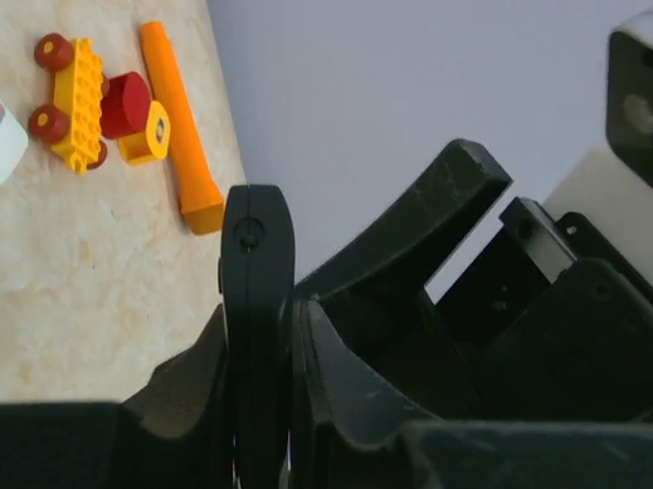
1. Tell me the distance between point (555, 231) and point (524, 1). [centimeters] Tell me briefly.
From point (555, 231) to point (524, 1) it is 74.1cm.
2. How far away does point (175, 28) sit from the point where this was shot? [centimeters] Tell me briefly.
Along the camera's viewing axis, point (175, 28) is 66.8cm out.
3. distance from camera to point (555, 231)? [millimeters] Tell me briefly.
The z-distance from the camera to point (555, 231) is 155mm.
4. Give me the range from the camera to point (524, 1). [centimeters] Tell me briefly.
The camera is separated from point (524, 1) by 78.1cm.
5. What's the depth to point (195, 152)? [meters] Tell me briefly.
Along the camera's viewing axis, point (195, 152) is 0.578m out.
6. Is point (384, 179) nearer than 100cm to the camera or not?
yes
